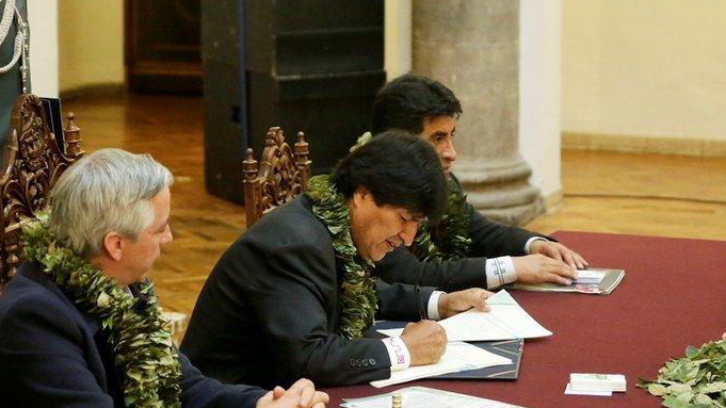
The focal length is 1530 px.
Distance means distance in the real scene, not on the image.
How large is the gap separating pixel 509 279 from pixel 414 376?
2.96 ft

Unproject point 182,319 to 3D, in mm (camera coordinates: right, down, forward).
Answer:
(-641, 410, 5445)

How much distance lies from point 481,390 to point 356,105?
517 cm

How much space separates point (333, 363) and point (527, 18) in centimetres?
490

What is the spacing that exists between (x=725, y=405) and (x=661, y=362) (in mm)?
317

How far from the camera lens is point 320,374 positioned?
9.69 feet

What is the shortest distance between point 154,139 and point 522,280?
6474 millimetres

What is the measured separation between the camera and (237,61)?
8.09 m

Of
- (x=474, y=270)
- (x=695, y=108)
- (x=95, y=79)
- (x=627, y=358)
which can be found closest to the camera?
(x=627, y=358)

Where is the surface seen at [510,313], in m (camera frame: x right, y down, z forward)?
(0.33, 0.25, 3.50)

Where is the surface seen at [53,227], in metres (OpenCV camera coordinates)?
(-0.53, 0.04, 2.62)

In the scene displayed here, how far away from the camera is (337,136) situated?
7.98 meters

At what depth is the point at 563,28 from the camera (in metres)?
10.1

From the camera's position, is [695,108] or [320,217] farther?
[695,108]

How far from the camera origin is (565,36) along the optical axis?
396 inches

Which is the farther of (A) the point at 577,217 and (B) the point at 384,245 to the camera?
(A) the point at 577,217

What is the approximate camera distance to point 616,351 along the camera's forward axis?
323 cm

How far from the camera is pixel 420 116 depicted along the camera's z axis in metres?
4.15

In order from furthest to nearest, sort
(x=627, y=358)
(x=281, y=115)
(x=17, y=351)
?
(x=281, y=115) > (x=627, y=358) > (x=17, y=351)

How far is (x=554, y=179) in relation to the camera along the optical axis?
8136 millimetres

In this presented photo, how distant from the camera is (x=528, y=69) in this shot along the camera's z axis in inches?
303

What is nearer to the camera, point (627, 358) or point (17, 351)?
point (17, 351)

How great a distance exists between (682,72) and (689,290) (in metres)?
6.20
